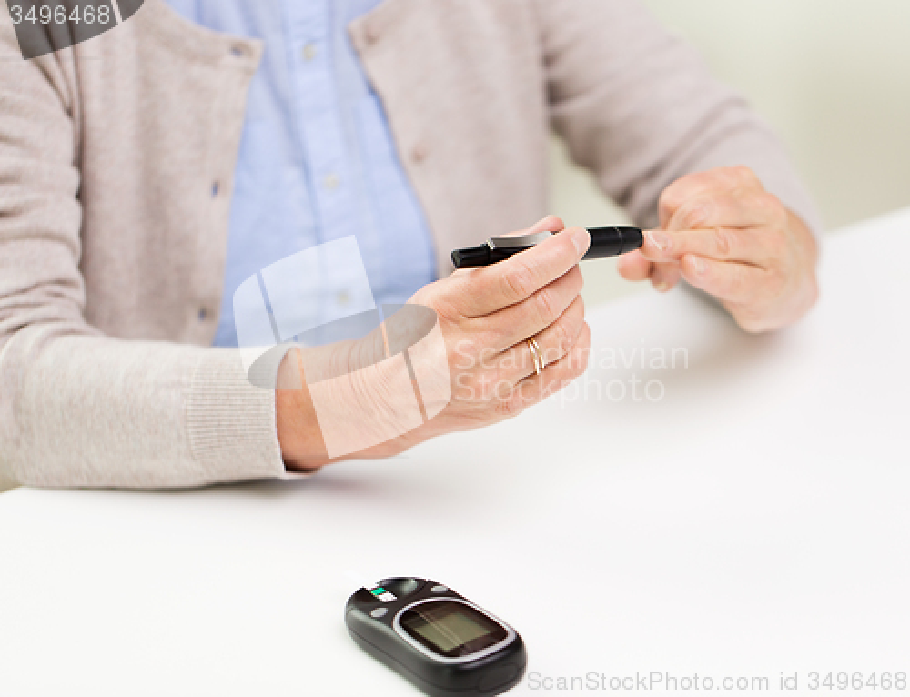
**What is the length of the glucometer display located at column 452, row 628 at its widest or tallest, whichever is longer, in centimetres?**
around 4.5 cm

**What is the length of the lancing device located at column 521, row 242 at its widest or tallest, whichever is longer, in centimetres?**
around 10.1 cm

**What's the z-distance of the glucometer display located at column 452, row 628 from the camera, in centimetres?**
around 50.1 cm

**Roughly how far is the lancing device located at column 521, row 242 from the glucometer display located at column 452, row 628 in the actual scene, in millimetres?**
around 199 mm

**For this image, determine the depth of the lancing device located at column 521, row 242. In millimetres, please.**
around 594 mm

